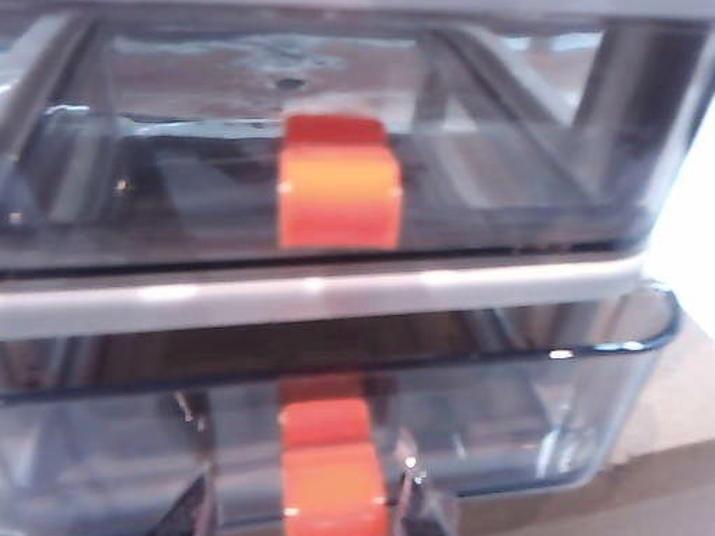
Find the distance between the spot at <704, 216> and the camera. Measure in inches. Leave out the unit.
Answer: 17.2
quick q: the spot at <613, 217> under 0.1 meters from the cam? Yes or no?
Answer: No
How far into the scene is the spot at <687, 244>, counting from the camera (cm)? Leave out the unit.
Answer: 40.5
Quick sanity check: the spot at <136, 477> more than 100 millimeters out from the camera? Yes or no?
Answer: Yes
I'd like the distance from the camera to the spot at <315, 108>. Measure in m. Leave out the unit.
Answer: 0.100
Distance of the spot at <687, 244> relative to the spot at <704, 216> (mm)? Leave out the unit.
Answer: 47
